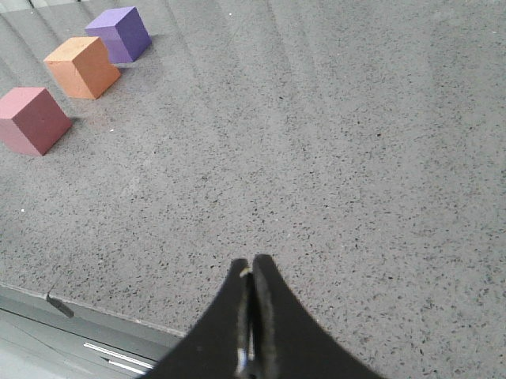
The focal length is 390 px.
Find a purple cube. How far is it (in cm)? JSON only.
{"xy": [120, 28], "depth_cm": 57.2}
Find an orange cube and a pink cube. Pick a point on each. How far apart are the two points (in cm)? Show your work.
Orange cube: at (80, 65), depth ≈ 51.9 cm
Pink cube: at (34, 122), depth ≈ 46.6 cm
Gap in the image plane ≈ 9.0 cm
Depth gap = 51.9 - 46.6 = 5.3 cm
Straight-line distance = √(gap in the image plane² + depth gap²) = √(9.0² + 5.3²) = 10.4 cm
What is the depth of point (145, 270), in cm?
32.1
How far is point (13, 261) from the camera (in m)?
0.37
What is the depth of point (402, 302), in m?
0.25
